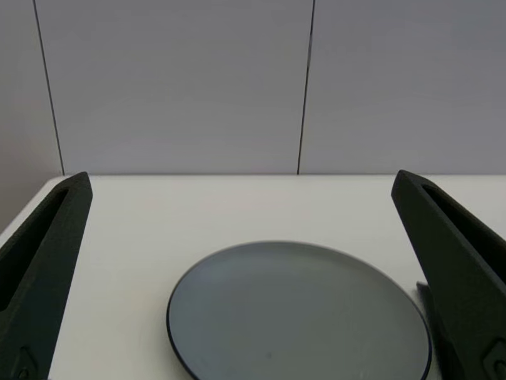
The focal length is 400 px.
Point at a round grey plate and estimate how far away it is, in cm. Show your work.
Location: (299, 332)
Endpoints: (167, 328), (424, 324)
Span in the image = √((424 − 167)² + (328 − 324)²) = 257 px
Actual span ≈ 22.0 cm
Depth = focal length × actual span ÷ span in the image = 400 × 22.0 ÷ 257 = 34.2 cm
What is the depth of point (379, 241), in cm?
50.5
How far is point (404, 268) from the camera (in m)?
0.456
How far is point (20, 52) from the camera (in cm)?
59.1
